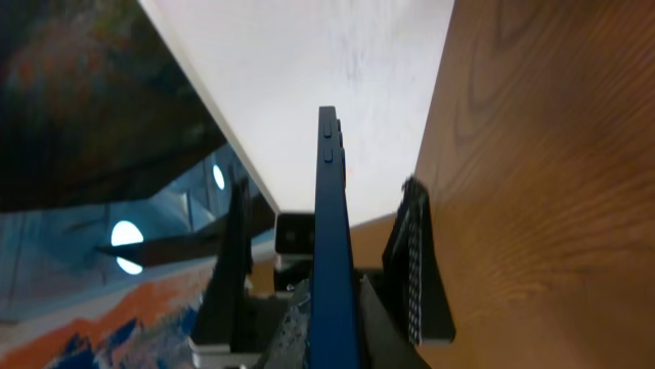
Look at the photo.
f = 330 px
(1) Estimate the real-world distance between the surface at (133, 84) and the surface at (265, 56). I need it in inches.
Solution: 48.7 in
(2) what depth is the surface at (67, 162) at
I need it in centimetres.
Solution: 125.5 cm
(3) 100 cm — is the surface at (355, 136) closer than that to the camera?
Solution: Yep
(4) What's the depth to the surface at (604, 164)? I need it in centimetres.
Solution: 29.3 cm
